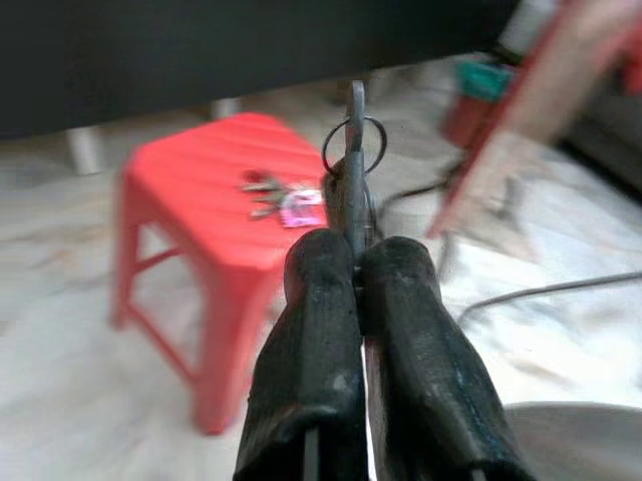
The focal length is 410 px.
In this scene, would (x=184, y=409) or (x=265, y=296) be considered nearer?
(x=265, y=296)

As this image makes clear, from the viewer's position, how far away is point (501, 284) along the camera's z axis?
1222 mm

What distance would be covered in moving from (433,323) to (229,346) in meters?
0.51

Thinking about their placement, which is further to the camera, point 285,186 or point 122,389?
point 122,389

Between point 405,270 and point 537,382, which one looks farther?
point 537,382

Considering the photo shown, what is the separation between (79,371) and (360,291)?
0.88 meters

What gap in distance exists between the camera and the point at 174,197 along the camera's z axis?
51.2 cm

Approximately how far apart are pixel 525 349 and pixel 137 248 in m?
0.98

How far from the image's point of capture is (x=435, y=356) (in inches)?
2.38

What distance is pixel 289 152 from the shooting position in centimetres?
63.5

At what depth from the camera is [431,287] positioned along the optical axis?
3.07 inches

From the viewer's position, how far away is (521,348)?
1075 mm

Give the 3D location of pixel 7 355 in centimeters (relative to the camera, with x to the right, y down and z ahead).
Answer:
(-60.8, 22.2, 77.6)

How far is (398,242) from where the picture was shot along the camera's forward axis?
94mm

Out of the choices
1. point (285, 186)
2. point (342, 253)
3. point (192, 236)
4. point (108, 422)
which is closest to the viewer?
point (342, 253)

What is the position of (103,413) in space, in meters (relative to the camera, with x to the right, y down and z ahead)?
(-0.416, 0.327, 0.760)

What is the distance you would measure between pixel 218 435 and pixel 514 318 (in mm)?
843

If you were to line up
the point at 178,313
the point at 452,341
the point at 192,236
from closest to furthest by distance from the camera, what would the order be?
the point at 452,341
the point at 192,236
the point at 178,313

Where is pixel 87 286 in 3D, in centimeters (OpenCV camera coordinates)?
(-51.2, 10.0, 87.5)

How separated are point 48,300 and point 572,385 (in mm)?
1253

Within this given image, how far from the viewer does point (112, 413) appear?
76.3 cm

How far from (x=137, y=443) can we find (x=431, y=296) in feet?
2.78

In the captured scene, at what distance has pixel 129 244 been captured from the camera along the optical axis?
610 mm
